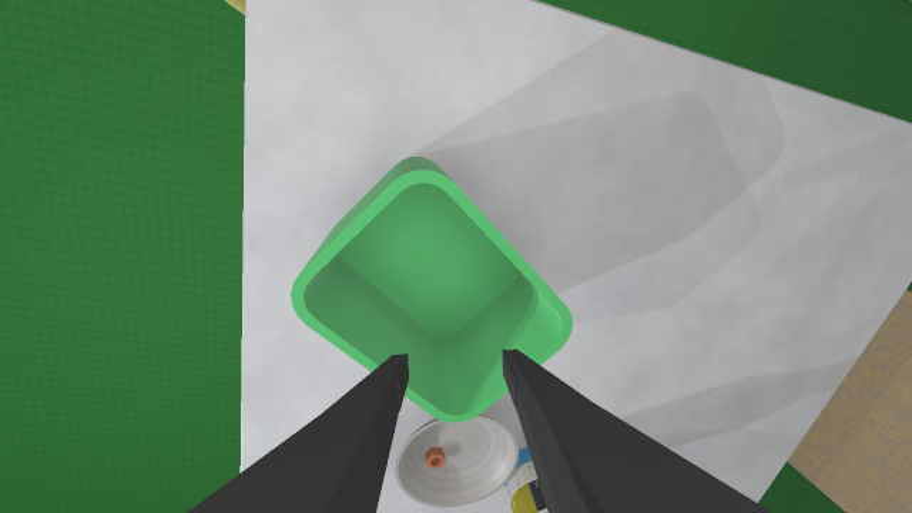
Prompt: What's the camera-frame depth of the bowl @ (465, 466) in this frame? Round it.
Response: 33 cm

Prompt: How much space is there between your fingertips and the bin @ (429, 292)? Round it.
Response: 13 cm

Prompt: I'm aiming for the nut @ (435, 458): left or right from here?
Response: left

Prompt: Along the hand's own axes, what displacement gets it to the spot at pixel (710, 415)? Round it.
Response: right 27 cm, down 14 cm, forward 21 cm

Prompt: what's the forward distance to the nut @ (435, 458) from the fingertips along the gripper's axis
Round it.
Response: 17 cm

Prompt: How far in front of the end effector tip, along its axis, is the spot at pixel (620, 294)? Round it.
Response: 15 cm

